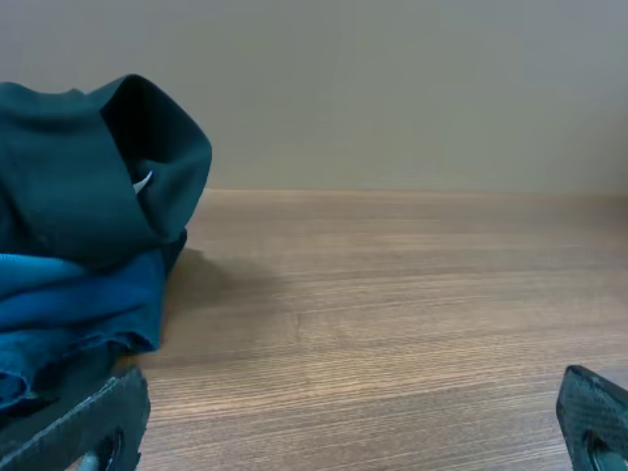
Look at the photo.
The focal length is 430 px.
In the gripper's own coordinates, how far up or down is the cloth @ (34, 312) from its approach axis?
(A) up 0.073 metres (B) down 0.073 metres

(B) down 0.073 metres

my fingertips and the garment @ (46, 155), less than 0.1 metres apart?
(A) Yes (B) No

(B) No

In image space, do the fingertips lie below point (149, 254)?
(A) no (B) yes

(B) yes

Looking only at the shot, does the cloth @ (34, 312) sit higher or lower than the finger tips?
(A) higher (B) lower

(A) higher

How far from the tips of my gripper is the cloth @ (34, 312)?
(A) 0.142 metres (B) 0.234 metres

(B) 0.234 metres

